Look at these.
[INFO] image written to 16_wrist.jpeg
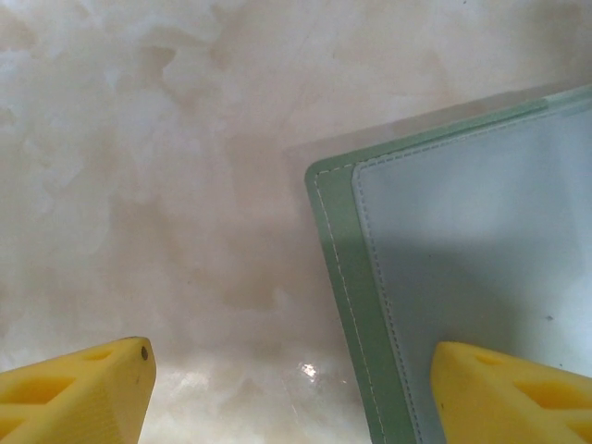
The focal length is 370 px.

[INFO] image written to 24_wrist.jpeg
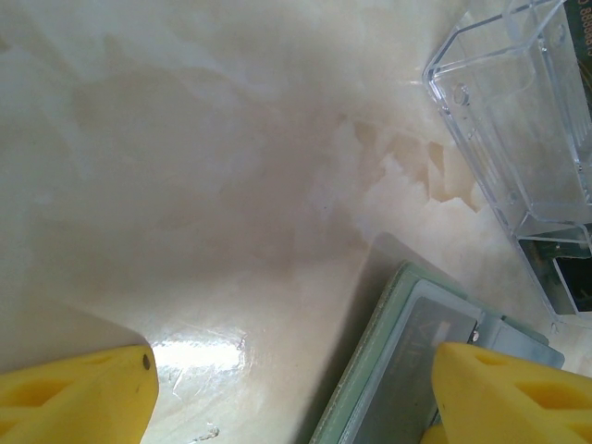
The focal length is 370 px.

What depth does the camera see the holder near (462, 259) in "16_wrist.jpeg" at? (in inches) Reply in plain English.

3.6 inches from the camera.

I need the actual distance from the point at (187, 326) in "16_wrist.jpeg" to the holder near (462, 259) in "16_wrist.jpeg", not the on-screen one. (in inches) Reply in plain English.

~3.4 inches

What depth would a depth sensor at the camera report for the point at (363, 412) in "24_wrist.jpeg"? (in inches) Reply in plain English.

Roughly 5.1 inches from the viewpoint.

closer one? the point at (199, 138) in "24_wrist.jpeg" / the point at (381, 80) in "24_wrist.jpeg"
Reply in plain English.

Looks like the point at (199, 138) in "24_wrist.jpeg".

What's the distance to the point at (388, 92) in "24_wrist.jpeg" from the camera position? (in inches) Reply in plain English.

The depth is 4.6 inches.

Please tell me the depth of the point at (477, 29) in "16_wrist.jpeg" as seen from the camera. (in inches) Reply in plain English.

Roughly 3.5 inches from the viewpoint.

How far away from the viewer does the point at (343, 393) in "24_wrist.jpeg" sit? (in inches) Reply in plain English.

4.9 inches from the camera.

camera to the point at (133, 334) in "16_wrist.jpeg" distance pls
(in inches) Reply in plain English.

4.9 inches, roughly.

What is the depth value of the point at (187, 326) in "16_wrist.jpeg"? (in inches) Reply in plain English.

It's about 4.7 inches away.

